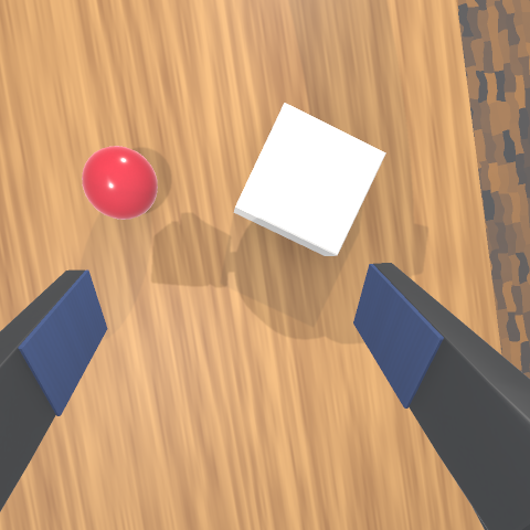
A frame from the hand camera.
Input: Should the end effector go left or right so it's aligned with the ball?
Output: left
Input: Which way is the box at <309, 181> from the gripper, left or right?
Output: right
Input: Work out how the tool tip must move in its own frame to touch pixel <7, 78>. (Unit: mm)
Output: 138 millimetres left, 70 millimetres up and 136 millimetres forward
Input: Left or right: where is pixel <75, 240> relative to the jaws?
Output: left
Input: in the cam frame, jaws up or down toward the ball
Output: up
